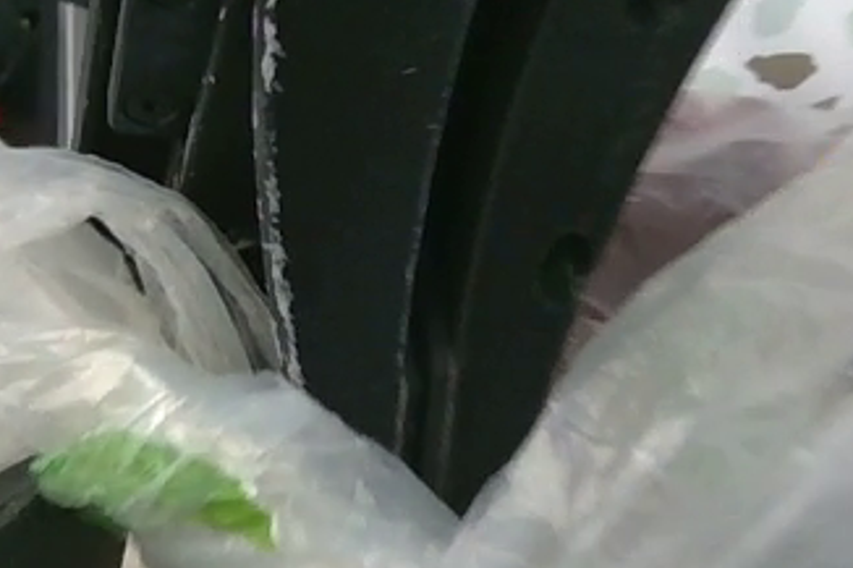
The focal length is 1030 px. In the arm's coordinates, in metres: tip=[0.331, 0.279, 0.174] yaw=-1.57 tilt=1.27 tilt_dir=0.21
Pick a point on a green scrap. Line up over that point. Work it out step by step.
Green scrap: at (158, 477)
Going straight down, the gripper lands at: (749, 549)
Error right in the image ≈ -0.002 m
Error up in the image ≈ -0.011 m (measured parallel to the ground, though from here the point appears above the landing spot)
Image right, in the arm's axes = (cos(yaw), sin(yaw)) = (cos(-1.57), sin(-1.57)) = (0.001, -1.000)
Image up, in the arm's axes = (-sin(yaw), cos(yaw)) = (1.000, 0.001)
Move = error right × image right + error up × image up = -0.002 × (0.001, -1.000) + (-0.011) × (1.000, 0.001) = (-0.011, 0.002) m
Goal = tip + move = (0.331, 0.279) + (-0.011, 0.002) = (0.320, 0.281) m
Length of the move = √((-0.011)² + 0.002²) = 0.011 m
Lined up before the move (within 0.02 m)? 0.011 < 0.02, so yes
